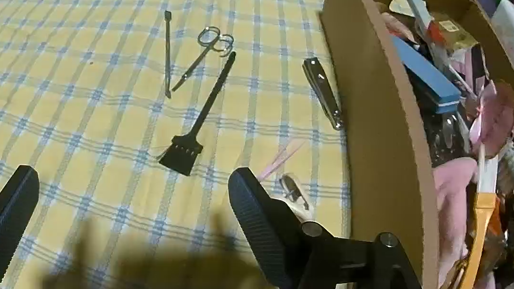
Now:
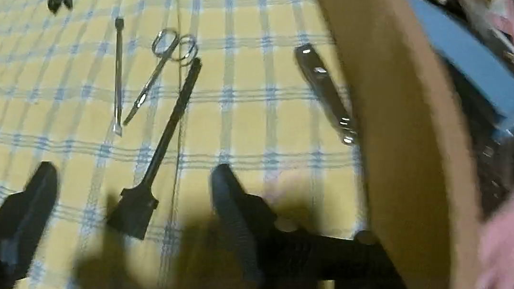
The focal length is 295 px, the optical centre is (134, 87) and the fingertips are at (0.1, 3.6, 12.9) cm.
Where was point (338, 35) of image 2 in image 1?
[336, 58]
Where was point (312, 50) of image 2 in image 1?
[317, 62]
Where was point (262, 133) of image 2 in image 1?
[279, 112]
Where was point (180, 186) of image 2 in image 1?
[218, 139]
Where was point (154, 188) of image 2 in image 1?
[198, 138]
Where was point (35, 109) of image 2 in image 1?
[89, 67]
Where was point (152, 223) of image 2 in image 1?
[197, 163]
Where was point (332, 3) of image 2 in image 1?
[334, 34]
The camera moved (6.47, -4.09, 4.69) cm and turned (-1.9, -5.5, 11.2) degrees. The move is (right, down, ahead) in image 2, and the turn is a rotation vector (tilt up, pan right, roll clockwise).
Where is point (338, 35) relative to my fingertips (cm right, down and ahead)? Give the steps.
In image 1: (336, 58)
Lens distortion: too large to triangulate
Estimated depth ≈ 16.8 cm
Right of the camera ≈ 14.3 cm
Down from the camera ≈ -3.6 cm
From the fingertips = (right, down, depth) - fingertips = (14.3, -3.6, 16.8) - (0.1, 3.6, 12.9) = (14.2, -7.2, 3.9) cm
Would the fingertips close on that exact spot? no
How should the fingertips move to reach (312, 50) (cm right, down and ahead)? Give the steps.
In image 1: (317, 62)
Lens distortion: too large to triangulate
Estimated depth ≈ 17.3 cm
Right of the camera ≈ 12.1 cm
Down from the camera ≈ -2.5 cm
From the fingertips = (right, down, depth) - fingertips = (12.1, -2.5, 17.3) - (0.1, 3.6, 12.9) = (12.0, -6.1, 4.4) cm
Would the fingertips close on that exact spot? no
